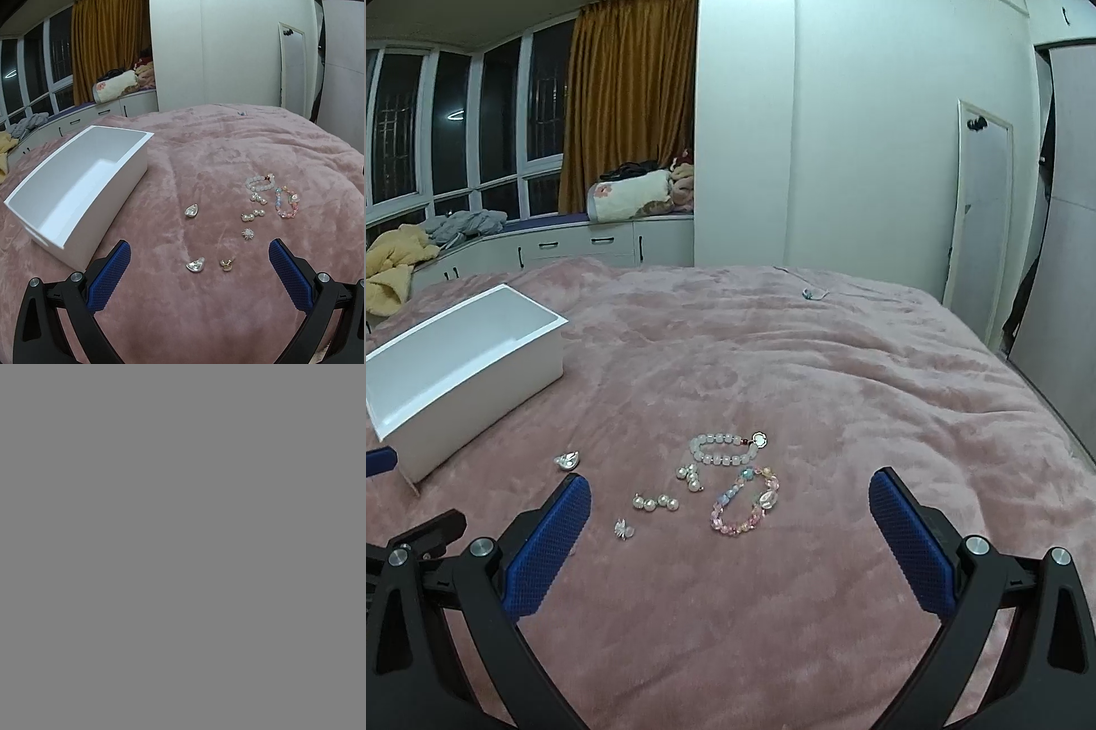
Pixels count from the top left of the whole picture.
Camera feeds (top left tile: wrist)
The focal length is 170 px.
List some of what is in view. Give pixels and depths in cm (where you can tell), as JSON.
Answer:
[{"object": "pink bracelet", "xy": [287, 203]}, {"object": "silver earring", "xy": [195, 264], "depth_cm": 22.7}, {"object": "white bracelet", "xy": [261, 182]}, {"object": "white box", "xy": [129, 159], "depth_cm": 28.4}, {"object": "gold charm", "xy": [226, 264], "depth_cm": 22.1}, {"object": "pink blanket", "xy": [224, 157], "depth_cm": 44.9}]

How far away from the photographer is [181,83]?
120.9cm

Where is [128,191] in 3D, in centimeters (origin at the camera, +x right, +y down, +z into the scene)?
(-10.7, 1.8, 33.4)

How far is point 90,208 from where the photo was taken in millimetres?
203

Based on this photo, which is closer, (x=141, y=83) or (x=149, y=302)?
(x=149, y=302)

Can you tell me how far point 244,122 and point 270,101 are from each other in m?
1.179

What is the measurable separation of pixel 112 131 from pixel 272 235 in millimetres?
405

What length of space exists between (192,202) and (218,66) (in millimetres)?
1333

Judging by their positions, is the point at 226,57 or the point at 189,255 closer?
the point at 189,255

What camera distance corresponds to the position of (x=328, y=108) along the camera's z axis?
48.87 inches

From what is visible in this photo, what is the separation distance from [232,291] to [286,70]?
1900mm

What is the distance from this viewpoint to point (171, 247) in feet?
0.818

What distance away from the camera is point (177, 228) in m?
0.281

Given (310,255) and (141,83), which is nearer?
(310,255)

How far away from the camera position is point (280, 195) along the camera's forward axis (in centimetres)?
32.1

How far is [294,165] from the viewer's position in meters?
0.390

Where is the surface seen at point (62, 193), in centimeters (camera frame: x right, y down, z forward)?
(-27.0, 2.0, 31.8)

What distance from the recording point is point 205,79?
1.224 meters
